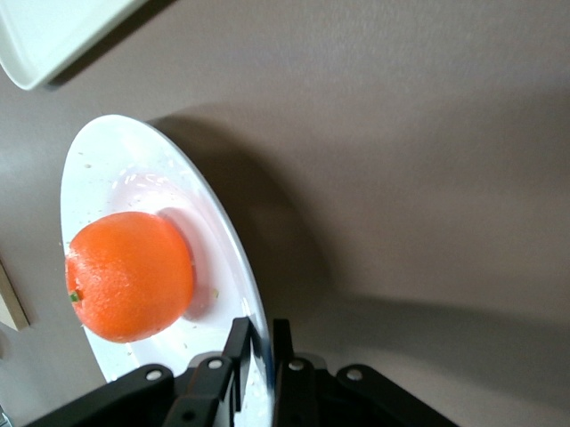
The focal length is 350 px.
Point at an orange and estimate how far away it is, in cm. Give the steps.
Position in the image: (129, 271)
Endpoints: (110, 214), (149, 336)
Apparent size = √((149 − 110)² + (336 − 214)²) = 128 px
Real size ≈ 6.8 cm
Distance from the camera = focal length × real size ÷ apparent size = 350 × 6.8 ÷ 128 = 18.6 cm
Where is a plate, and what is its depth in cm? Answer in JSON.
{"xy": [123, 166], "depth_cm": 19.9}
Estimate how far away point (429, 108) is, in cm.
12.1
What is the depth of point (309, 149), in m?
0.154
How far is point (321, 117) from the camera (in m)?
0.146
